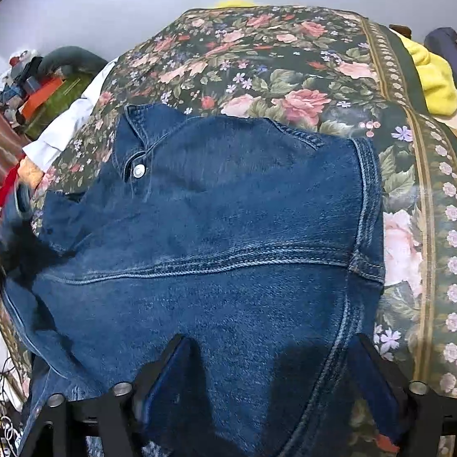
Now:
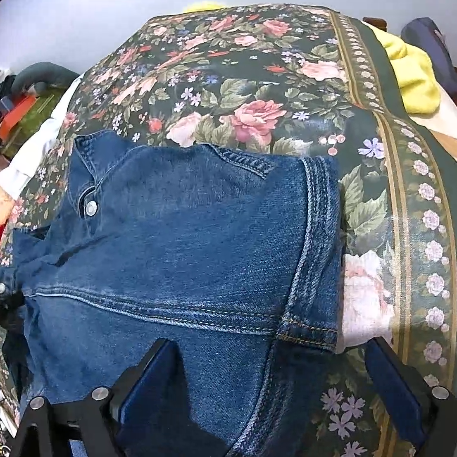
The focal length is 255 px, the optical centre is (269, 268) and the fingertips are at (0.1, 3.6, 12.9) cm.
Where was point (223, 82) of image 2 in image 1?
[272, 71]
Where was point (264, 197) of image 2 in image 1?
[323, 165]
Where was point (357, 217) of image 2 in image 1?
[391, 184]
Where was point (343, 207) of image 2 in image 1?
[381, 175]
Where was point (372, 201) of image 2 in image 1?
[403, 172]
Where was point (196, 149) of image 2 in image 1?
[257, 121]
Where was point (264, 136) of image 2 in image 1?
[312, 117]
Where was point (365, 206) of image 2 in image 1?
[397, 176]
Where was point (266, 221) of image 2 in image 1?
[330, 182]
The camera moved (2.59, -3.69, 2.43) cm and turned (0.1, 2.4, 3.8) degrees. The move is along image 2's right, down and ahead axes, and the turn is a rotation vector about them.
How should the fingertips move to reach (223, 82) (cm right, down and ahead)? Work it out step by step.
Match in image 1: (272, 71)
Lens distortion: too large to triangulate
Depth by eye ≈ 20.6 cm
Right of the camera ≈ -4.8 cm
Down from the camera ≈ -19.1 cm
From the fingertips = (right, down, depth) - fingertips = (-4.8, -19.1, 20.6) - (0.1, 3.6, 12.9) = (-4.9, -22.7, 7.7) cm
Between the fingers? no
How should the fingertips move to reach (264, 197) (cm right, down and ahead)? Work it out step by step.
Match in image 1: (323, 165)
Lens distortion: too large to triangulate
Depth by eye ≈ 13.9 cm
Right of the camera = (x - centre x) · depth / focal length = (264 - 269) · 13.9 / 255 = -0.3 cm
Down from the camera = (y - centre y) · depth / focal length = (197 - 268) · 13.9 / 255 = -3.9 cm
From the fingertips = (right, down, depth) - fingertips = (-0.3, -3.9, 13.9) - (0.1, 3.6, 12.9) = (-0.4, -7.5, 1.0) cm
Between the fingers? no
